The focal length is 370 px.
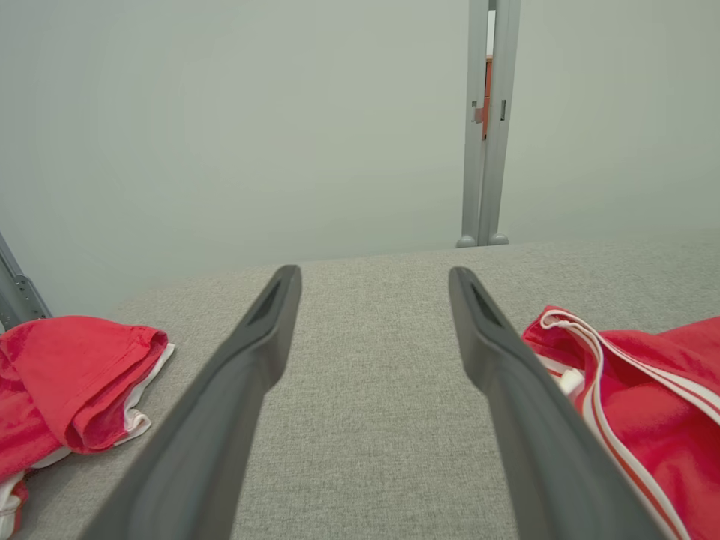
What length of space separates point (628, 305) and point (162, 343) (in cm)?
39.9

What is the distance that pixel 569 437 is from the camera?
6.1 cm

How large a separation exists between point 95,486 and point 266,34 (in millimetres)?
621

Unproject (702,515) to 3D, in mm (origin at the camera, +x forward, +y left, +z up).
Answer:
(157, -153, -110)

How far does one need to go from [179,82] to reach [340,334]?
0.55 m

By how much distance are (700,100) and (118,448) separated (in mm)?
955

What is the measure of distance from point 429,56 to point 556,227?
42.2 cm

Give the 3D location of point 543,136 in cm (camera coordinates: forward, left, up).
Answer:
(65.4, -33.4, 24.3)

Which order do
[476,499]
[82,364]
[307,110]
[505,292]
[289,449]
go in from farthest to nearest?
[307,110] → [505,292] → [82,364] → [289,449] → [476,499]

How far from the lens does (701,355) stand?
206 mm

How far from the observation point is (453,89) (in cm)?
61.7

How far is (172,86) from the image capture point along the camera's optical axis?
61.2cm

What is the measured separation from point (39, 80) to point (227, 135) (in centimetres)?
32.6

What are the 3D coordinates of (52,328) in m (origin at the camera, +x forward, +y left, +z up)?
(0.287, 0.243, -0.047)

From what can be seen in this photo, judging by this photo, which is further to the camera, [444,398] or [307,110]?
[307,110]

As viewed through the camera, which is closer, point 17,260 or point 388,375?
point 388,375

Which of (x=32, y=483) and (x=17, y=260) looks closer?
(x=32, y=483)

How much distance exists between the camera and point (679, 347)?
0.21 m

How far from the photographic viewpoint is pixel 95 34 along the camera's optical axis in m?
0.57

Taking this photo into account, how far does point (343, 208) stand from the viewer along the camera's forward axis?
0.73 metres

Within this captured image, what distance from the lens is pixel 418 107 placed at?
632mm

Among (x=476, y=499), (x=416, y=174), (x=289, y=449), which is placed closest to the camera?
(x=476, y=499)

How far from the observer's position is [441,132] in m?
0.65
